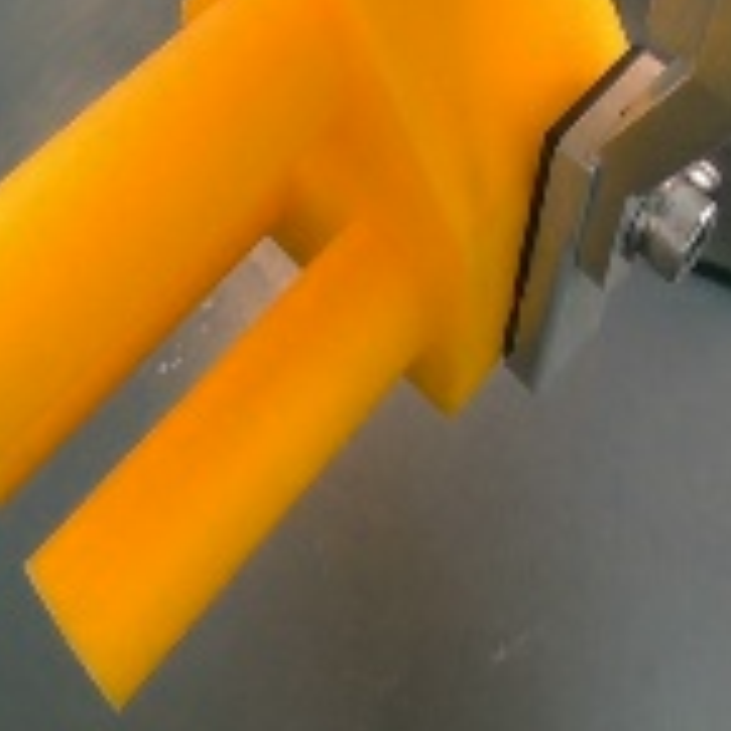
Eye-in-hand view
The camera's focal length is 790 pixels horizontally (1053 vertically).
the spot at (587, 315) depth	0.131 meters.
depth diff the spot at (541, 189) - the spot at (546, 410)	-0.125 meters.
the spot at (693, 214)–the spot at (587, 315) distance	0.024 meters.
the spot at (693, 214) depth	0.112 meters.
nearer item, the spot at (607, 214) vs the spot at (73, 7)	The spot at (607, 214).
